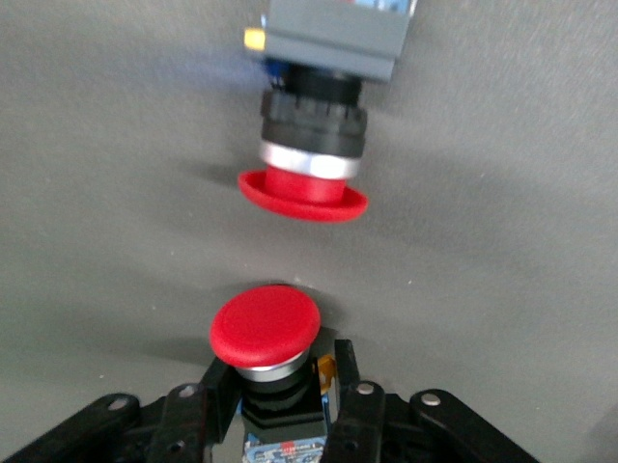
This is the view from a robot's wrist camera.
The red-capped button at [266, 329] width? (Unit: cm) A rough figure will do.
4 cm
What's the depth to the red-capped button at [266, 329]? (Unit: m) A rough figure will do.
0.13 m
